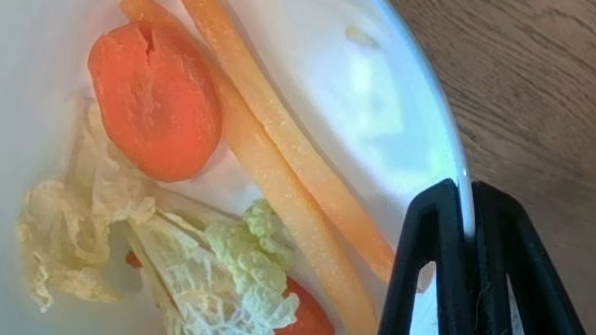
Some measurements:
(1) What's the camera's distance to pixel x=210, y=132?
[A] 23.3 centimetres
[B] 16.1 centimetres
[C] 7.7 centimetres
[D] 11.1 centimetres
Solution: B
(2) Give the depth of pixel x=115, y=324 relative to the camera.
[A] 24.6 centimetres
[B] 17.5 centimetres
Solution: B
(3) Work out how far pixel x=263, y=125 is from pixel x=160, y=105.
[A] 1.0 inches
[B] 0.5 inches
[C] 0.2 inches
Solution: A
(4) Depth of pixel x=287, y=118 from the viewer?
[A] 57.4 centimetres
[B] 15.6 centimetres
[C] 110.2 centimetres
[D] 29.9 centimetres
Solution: B
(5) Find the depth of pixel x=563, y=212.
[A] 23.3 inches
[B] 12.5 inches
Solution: A
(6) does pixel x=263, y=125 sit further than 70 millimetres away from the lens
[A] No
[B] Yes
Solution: B
